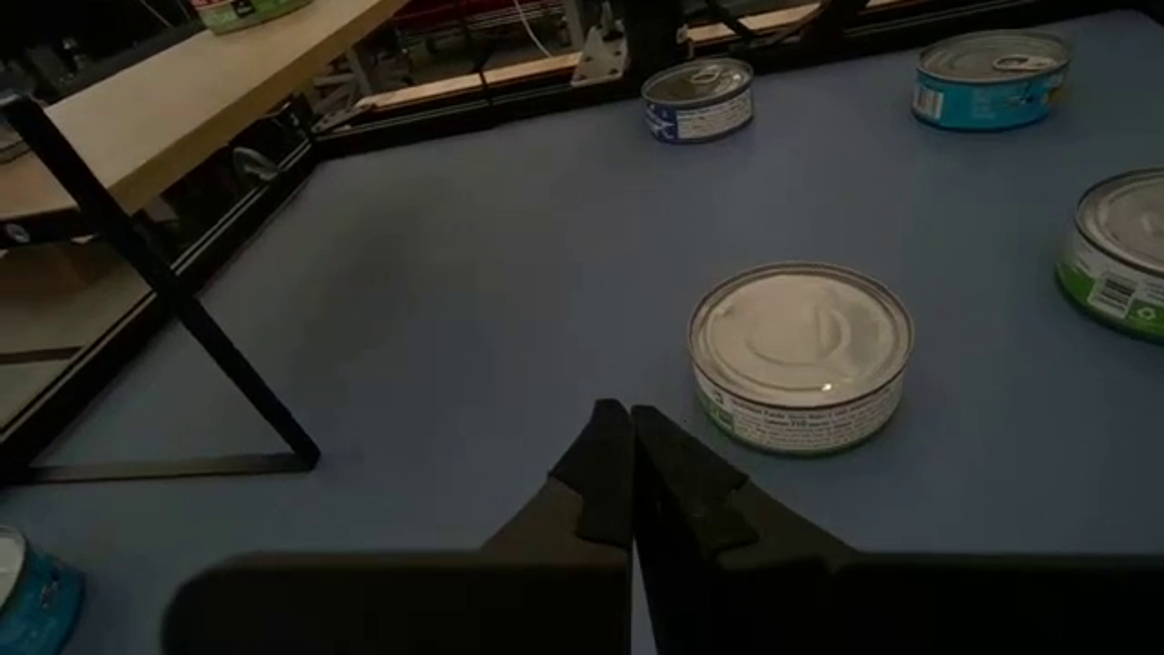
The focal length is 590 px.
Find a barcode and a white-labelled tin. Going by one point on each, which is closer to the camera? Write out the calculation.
Barcode: at (928, 99), depth: about 38.3 cm
White-labelled tin: at (802, 326), depth: about 23.6 cm
Depths: 23.6 < 38.3
Closer: white-labelled tin
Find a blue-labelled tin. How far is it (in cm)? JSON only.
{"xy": [992, 73], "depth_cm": 36.0}
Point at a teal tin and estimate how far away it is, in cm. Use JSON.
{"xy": [42, 584], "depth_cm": 24.0}
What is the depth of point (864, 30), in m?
0.497
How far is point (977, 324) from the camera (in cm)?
25.7
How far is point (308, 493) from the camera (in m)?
0.274
